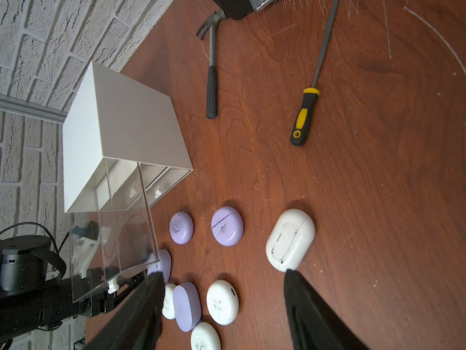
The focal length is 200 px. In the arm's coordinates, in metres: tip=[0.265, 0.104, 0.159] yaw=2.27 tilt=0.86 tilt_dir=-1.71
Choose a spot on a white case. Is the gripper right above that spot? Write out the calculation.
White case: pixel (289, 239)
Where the gripper would land: (306, 240)
Gap right in the picture ≈ -0.016 m
Gap up in the picture ≈ 0.000 m
Picture right, in the arm's axes = (cos(yaw), sin(yaw)) = (cos(2.27), sin(2.27)) = (-0.644, 0.765)
Picture up, in the arm's axes = (-sin(yaw), cos(yaw)) = (-0.765, -0.644)
Move = gap right * picture right + gap up * picture up = -0.016 * (-0.644, 0.765) + 0.000 * (-0.765, -0.644) = (0.010, -0.012) m
Goal = tip + move = (0.265, 0.104) + (0.010, -0.012) = (0.275, 0.092) m
Distance to move = sqrt(0.010^2 + (-0.012)^2) = 0.016 m
Lined up (within 0.02 m)? 0.016 < 0.02, so yes
